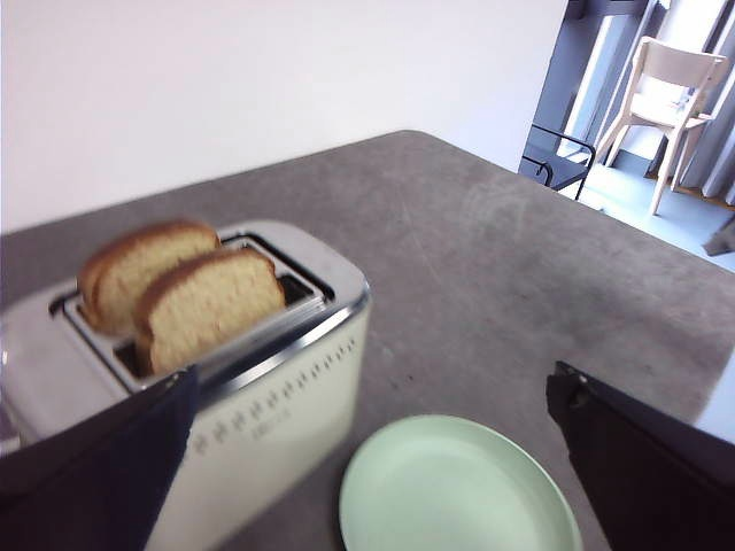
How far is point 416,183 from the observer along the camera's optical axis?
1027 mm

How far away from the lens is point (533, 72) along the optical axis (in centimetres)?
162.1

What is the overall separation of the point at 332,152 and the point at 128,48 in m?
0.46

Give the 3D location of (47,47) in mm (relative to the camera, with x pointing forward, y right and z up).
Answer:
(652, -410, 286)

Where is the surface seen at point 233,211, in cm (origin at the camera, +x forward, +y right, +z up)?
(85.0, -23.1, 10.5)

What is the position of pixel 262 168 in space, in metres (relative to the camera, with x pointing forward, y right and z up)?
(0.993, -0.216, 0.206)

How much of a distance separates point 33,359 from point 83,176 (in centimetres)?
54.2

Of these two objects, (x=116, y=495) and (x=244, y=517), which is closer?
(x=116, y=495)

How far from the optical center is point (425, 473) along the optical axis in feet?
1.60

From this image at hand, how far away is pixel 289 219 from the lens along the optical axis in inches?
33.56

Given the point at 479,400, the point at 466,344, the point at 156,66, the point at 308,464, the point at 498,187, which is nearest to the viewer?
the point at 308,464

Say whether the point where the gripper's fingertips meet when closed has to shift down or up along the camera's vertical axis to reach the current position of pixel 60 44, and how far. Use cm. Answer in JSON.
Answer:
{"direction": "up", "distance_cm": 32.1}

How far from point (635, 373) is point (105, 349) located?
1.953 ft

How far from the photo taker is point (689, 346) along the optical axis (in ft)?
2.34

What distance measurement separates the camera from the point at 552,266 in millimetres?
835

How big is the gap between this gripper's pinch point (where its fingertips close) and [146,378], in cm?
23.5

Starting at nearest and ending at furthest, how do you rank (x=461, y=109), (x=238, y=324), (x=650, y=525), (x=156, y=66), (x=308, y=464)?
(x=650, y=525) → (x=238, y=324) → (x=308, y=464) → (x=156, y=66) → (x=461, y=109)

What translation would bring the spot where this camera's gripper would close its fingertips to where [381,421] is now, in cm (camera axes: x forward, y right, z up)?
(40.7, 0.6, -12.4)

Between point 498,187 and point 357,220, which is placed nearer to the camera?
point 357,220

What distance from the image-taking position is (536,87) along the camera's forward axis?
1.68m

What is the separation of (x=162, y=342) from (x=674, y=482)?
0.996ft

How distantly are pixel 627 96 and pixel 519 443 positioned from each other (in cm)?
315.6

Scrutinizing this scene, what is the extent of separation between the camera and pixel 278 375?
13.83 inches

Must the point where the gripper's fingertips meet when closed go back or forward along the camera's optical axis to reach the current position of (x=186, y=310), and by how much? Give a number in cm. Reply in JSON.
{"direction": "forward", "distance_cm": 20.2}

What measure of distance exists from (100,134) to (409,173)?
0.56 meters

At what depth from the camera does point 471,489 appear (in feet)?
1.58

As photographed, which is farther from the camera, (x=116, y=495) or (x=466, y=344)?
(x=466, y=344)
